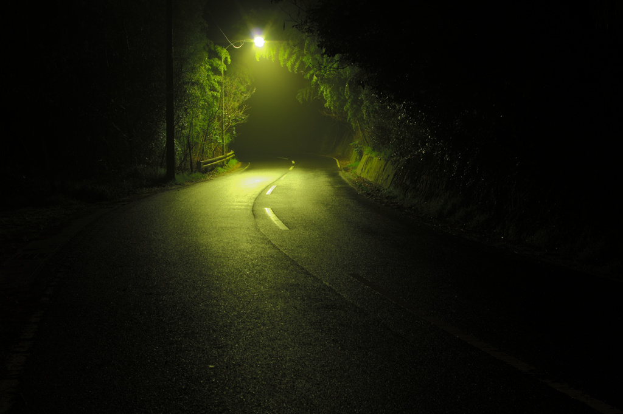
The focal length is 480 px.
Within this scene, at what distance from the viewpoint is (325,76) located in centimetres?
2903

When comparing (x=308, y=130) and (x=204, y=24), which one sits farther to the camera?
(x=308, y=130)

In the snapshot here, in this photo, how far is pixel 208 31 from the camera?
27.4 m

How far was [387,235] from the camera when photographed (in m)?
8.94

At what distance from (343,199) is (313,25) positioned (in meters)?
5.16

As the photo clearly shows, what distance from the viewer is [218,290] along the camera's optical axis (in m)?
5.49

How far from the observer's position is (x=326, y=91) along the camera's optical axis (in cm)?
2975

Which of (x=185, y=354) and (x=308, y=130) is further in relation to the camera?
(x=308, y=130)

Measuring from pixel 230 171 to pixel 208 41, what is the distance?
23.5ft

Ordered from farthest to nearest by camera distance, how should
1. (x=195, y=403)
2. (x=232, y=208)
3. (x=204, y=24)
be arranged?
(x=204, y=24)
(x=232, y=208)
(x=195, y=403)

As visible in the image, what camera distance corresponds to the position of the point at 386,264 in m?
6.80

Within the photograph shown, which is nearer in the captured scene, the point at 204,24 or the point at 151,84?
the point at 151,84

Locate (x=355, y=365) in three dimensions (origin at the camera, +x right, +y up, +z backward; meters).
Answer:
(0.33, -1.22, -3.67)

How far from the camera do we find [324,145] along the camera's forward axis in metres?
56.3

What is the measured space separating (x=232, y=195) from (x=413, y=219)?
21.1 feet

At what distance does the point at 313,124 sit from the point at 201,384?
62576mm

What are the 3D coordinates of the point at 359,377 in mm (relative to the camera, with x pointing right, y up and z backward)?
(348, -1245, -3479)

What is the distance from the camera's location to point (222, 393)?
3.27 m

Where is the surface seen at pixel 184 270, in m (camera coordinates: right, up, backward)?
(-1.70, -0.84, -6.35)

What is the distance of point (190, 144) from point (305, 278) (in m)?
20.2

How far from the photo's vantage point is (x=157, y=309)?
191 inches

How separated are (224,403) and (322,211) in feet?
29.4

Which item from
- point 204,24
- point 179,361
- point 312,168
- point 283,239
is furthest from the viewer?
point 312,168
